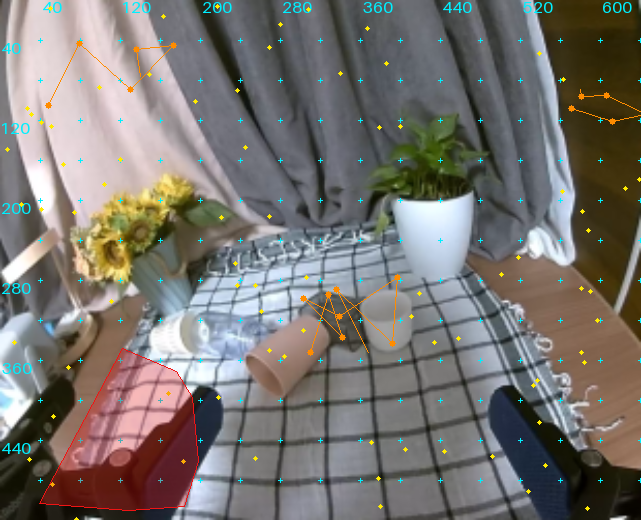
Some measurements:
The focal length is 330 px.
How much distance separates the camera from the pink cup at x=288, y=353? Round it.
39cm.
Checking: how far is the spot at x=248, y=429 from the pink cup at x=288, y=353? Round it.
11cm.
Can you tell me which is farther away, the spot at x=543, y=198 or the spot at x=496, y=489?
The spot at x=543, y=198.
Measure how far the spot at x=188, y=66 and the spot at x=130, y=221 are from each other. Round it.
33cm.
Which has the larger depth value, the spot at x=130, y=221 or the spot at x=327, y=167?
The spot at x=327, y=167.
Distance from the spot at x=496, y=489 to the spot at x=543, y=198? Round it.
47cm.
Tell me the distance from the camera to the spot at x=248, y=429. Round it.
36cm.
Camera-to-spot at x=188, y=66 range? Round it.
53cm.
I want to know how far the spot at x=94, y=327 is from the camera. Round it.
67cm.
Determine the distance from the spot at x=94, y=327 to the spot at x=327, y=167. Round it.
68cm.
